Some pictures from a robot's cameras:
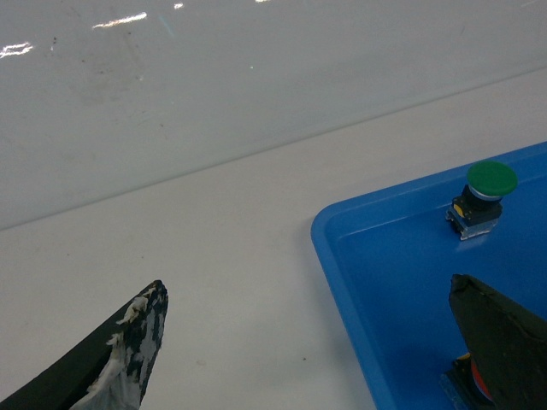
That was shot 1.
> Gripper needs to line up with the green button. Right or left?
right
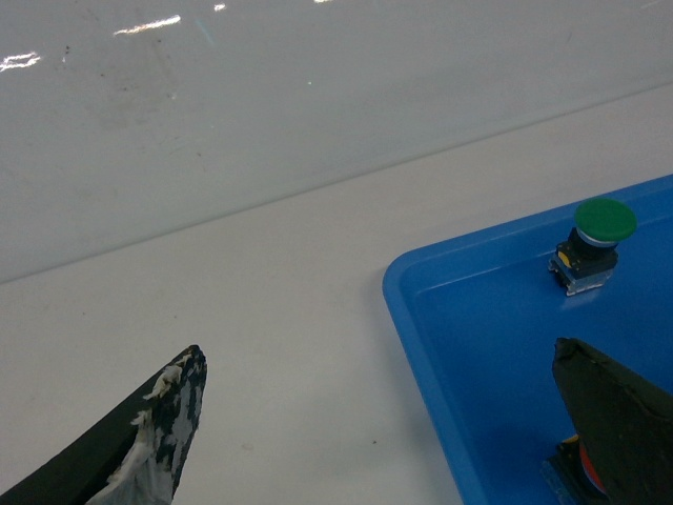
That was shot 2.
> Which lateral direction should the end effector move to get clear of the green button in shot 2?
left
